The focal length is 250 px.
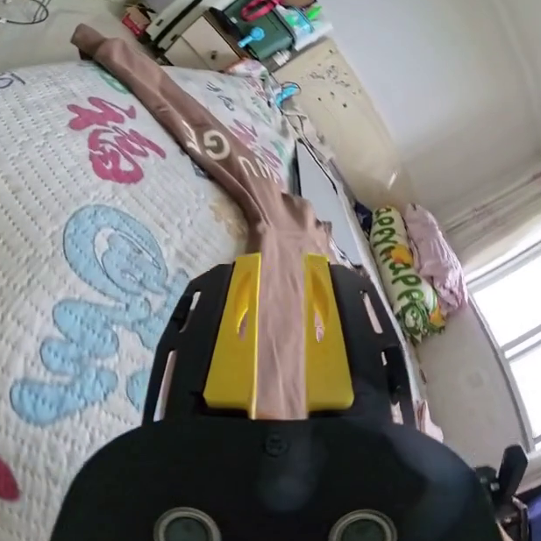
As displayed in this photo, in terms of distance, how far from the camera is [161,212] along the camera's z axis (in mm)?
300

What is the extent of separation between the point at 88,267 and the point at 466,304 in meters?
2.445

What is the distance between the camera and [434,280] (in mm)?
1663

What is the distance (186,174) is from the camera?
0.372 meters

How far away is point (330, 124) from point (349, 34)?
0.966 m

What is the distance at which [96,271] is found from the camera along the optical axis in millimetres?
198

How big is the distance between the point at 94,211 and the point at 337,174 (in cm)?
243.4

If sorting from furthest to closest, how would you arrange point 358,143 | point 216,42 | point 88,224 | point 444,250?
point 358,143, point 444,250, point 216,42, point 88,224

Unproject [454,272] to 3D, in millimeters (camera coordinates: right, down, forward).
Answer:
(1469, 38, 1639)

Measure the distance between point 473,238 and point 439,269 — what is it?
102.1 cm

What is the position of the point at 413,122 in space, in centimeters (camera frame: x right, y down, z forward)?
(151.9, -156.3, 205.0)

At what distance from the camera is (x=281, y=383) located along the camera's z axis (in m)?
0.311

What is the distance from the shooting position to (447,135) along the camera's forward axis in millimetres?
2046

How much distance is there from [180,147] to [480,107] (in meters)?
3.253

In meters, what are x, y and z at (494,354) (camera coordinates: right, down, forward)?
(1.811, 0.733, 1.428)

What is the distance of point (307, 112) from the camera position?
2063mm

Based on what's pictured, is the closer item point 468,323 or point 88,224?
point 88,224

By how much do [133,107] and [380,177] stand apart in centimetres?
273.8

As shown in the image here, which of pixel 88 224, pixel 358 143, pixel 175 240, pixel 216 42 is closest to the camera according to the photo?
pixel 88 224

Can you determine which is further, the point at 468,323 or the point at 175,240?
the point at 468,323

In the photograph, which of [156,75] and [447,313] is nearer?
[156,75]

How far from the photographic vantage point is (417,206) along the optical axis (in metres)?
2.192

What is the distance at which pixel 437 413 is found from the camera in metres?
1.501
